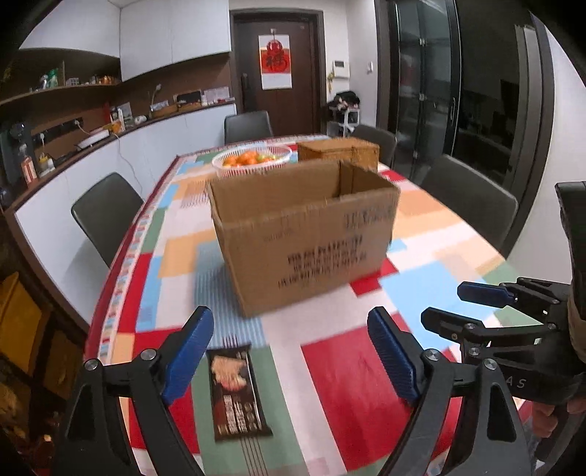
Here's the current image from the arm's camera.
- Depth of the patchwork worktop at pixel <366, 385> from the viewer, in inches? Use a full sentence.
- From the lens, the patchwork worktop at pixel <366, 385> is about 8.7in away.
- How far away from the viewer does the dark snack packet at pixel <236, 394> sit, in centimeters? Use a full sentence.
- From where the picture was taken, the dark snack packet at pixel <236, 394> is about 20.8cm away.
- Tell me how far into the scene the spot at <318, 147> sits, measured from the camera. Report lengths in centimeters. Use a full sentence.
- The range from the camera to the spot at <318, 147> is 64.3cm.
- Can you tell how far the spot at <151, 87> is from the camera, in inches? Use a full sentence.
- The camera sees the spot at <151, 87> at a depth of 57.4in.
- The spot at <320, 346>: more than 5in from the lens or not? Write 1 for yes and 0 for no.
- 1
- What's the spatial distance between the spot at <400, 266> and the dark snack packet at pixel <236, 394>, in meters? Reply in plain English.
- Straight-line distance, the spot at <400, 266> to the dark snack packet at pixel <236, 394>: 0.329m.
